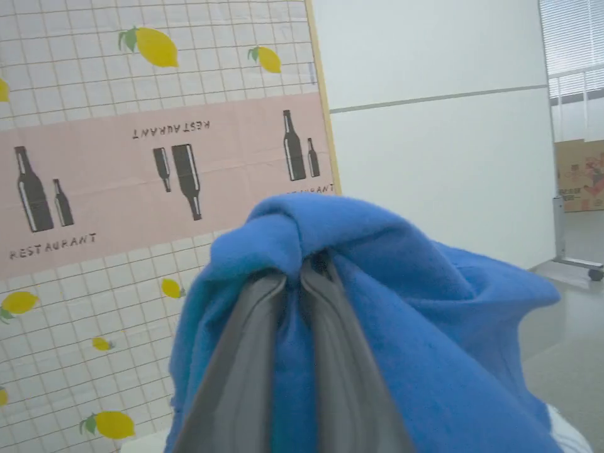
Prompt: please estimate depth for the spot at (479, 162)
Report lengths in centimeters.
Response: 125.8 cm

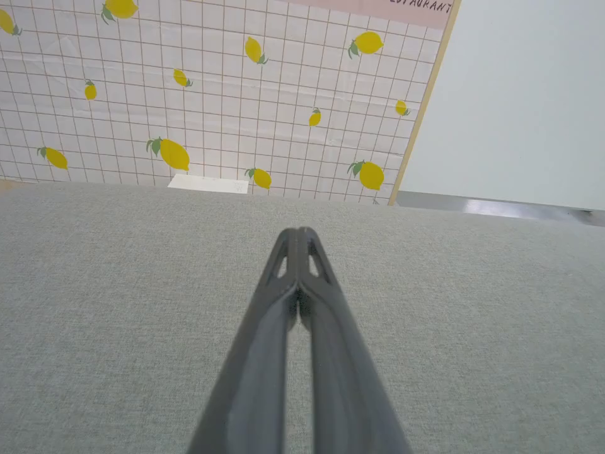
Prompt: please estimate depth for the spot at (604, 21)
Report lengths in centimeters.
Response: 92.5 cm

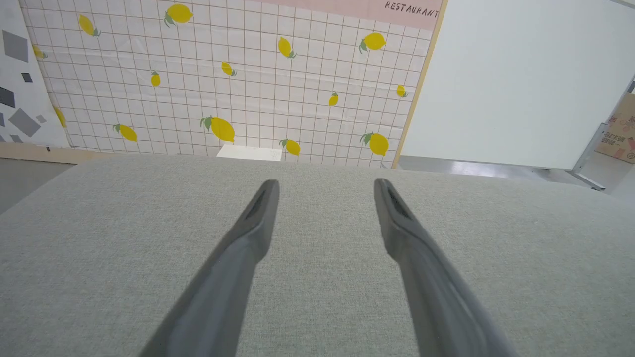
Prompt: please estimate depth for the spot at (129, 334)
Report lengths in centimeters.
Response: 16.5 cm

